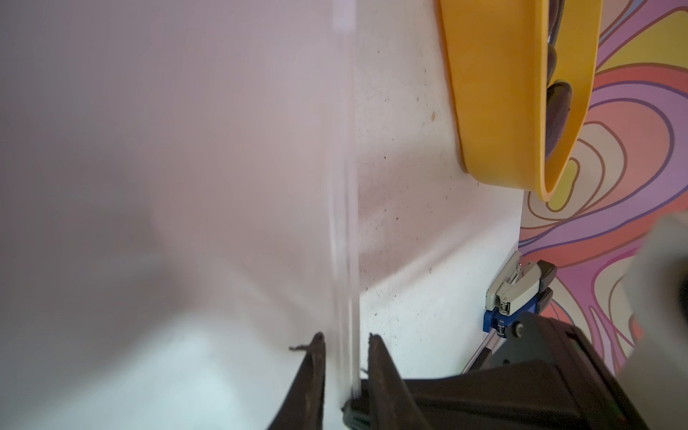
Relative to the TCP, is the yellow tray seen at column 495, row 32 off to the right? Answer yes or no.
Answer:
Yes.
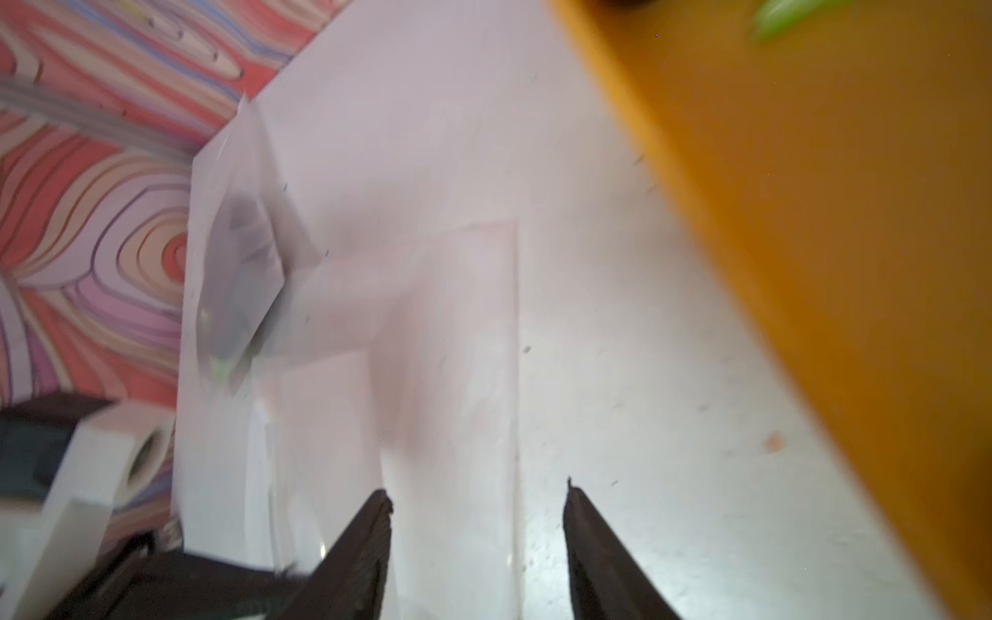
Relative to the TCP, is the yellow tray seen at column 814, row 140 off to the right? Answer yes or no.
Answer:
Yes.
